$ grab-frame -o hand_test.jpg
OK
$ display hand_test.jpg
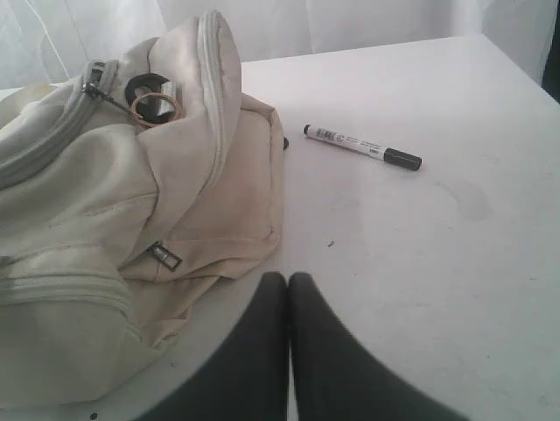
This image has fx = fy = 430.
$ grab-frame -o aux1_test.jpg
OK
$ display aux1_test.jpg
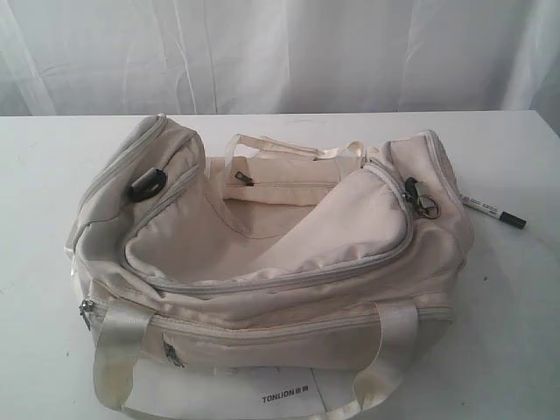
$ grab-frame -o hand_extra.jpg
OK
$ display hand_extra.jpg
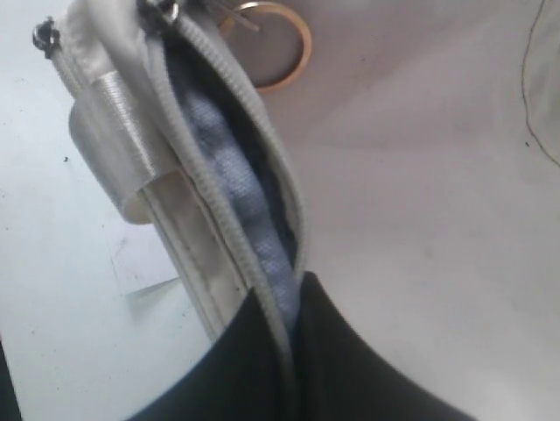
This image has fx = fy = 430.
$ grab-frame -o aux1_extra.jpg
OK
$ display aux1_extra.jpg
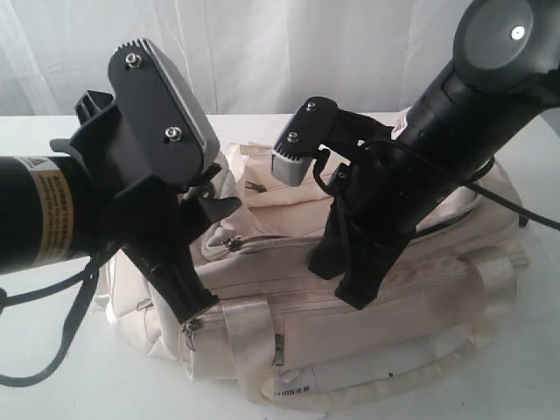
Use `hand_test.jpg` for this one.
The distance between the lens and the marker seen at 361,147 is 0.44 m.
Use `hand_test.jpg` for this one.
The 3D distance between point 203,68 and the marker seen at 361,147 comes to 0.21 m.
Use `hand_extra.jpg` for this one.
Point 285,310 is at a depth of 0.10 m.
